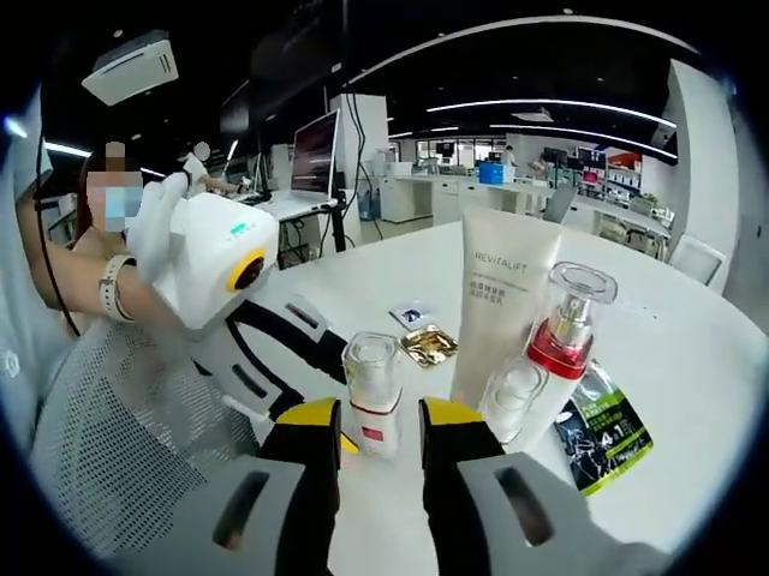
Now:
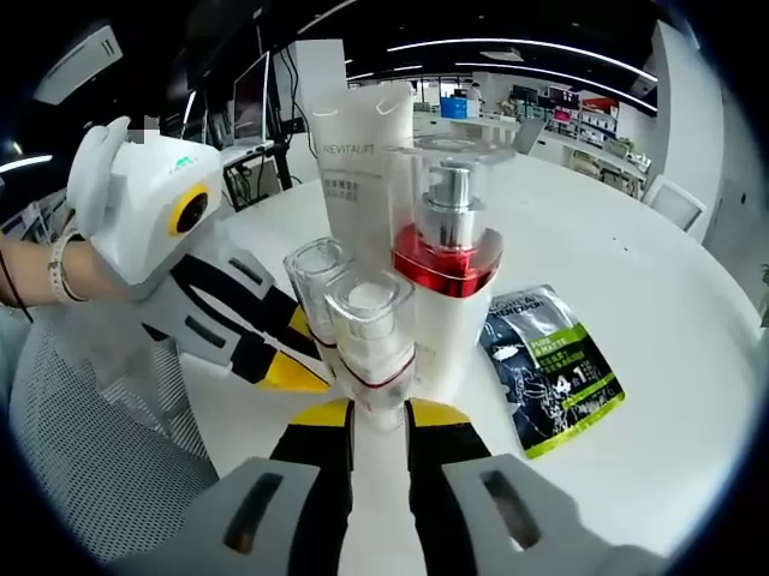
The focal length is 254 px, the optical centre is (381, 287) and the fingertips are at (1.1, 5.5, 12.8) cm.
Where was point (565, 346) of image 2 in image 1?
[607, 408]
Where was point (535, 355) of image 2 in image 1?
[585, 417]
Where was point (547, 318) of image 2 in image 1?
[593, 387]
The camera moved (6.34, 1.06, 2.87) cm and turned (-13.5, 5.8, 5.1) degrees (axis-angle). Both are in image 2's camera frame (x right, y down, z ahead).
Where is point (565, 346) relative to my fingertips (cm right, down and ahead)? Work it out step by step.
Match in image 1: (607, 408)
Lens distortion: too large to triangulate
Estimated depth ≈ 18.1 cm
Right of the camera ≈ 16.6 cm
Down from the camera ≈ 5.3 cm
From the fingertips = (right, down, depth) − fingertips = (16.6, 5.3, 18.1) − (1.1, 5.5, 12.8) = (15.5, -0.2, 5.3) cm
Is that point where the fingertips would close? no
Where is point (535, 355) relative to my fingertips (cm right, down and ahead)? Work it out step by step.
Match in image 1: (585, 417)
Lens distortion: too large to triangulate
Estimated depth ≈ 18.1 cm
Right of the camera ≈ 13.0 cm
Down from the camera ≈ 5.8 cm
From the fingertips = (right, down, depth) − fingertips = (13.0, 5.8, 18.1) − (1.1, 5.5, 12.8) = (11.9, 0.3, 5.3) cm
Is that point where the fingertips would close? no
